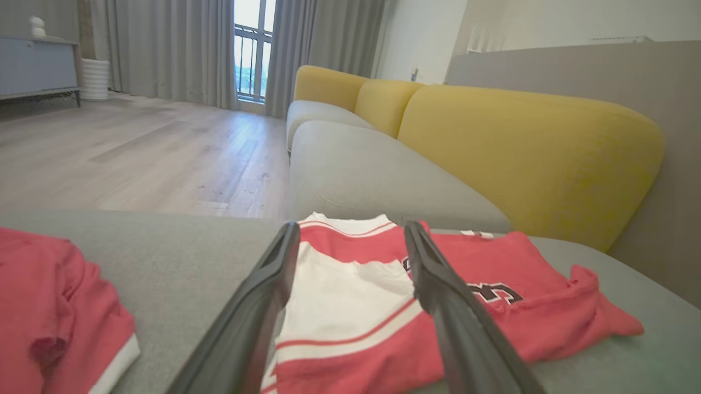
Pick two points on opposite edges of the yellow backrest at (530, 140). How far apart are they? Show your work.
True size ≈ 40.3 cm
Endpoints: (512, 225), (541, 94)
Apparent size = √((541 - 512)² + (225 - 94)²) = 134 px
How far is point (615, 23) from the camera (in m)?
1.031
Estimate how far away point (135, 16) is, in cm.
267.6
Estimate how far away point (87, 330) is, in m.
0.159
